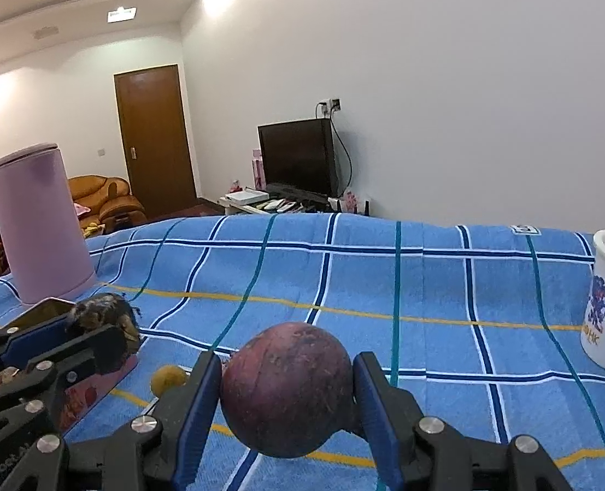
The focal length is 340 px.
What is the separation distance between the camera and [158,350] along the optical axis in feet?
0.907

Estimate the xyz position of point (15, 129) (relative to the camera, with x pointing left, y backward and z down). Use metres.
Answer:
(3.537, -2.866, -1.577)

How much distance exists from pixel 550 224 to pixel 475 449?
4.127 ft

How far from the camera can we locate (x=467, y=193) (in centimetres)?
127.3

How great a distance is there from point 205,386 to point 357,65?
1.808 metres

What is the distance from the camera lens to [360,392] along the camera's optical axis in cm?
10.1

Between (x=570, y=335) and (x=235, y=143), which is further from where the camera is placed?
(x=235, y=143)

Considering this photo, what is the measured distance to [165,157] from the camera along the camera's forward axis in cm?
414.5

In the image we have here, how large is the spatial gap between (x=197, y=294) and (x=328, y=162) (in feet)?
5.015

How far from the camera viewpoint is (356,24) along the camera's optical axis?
4.798ft

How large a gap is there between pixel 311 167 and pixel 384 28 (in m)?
0.904

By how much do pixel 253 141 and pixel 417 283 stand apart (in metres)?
2.627

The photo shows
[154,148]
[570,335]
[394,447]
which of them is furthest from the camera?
[154,148]

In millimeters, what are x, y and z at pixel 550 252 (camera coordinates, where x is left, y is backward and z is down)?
(-267, -289, 1)

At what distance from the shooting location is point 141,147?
12.892ft

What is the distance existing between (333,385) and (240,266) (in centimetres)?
29.9

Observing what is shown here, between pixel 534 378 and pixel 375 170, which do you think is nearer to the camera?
pixel 534 378

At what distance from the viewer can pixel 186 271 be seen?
395mm

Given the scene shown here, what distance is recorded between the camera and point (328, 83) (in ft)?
5.875

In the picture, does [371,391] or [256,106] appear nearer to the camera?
[371,391]

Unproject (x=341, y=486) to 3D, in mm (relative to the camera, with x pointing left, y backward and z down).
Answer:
(-23, -146, 129)

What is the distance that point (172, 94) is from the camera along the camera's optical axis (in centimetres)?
398.3

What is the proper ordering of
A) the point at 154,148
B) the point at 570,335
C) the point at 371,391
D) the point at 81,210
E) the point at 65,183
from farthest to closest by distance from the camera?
the point at 154,148 > the point at 81,210 > the point at 65,183 > the point at 570,335 > the point at 371,391
